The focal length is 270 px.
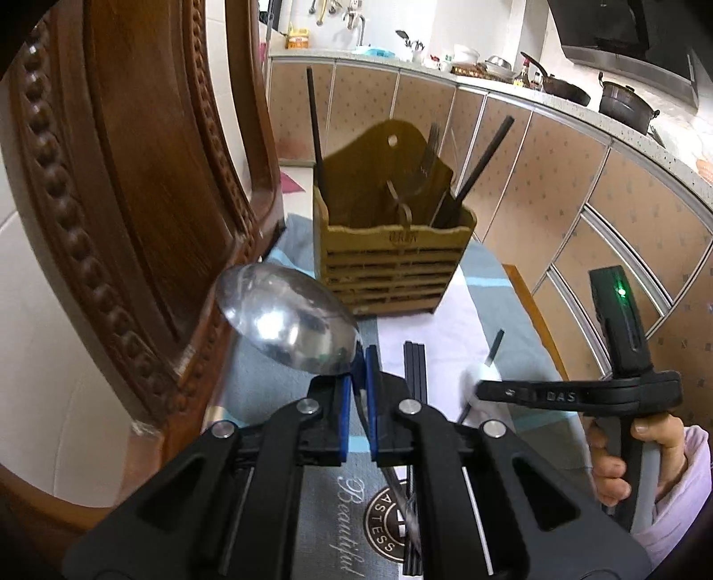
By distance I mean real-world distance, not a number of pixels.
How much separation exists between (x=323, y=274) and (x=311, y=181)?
141.7cm

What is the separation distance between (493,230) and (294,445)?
1196 mm

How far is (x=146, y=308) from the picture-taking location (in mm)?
108

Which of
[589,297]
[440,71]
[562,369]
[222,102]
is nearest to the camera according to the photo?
[562,369]

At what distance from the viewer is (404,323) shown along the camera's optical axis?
0.306 metres

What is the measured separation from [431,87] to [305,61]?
758 mm

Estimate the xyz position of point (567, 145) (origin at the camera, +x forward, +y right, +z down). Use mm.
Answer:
(587, 655, -431)

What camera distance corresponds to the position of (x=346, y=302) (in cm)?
27.5

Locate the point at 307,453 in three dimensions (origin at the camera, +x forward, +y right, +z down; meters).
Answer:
(0.066, -0.014, 0.048)

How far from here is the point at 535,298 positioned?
79.1 centimetres

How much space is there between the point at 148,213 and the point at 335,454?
0.140 meters

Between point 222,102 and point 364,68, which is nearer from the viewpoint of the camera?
point 222,102

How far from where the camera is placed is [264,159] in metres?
0.278

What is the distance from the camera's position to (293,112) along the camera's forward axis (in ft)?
4.600

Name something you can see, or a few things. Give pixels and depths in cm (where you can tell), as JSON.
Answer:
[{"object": "carved wooden chair", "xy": [147, 179], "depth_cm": 10.4}, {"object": "wooden utensil holder", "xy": [392, 250], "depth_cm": 23.4}, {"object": "metal spoon", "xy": [285, 319]}]

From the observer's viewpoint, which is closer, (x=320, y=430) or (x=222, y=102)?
(x=320, y=430)

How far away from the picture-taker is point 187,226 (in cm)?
14.8

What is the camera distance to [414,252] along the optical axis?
0.241 m
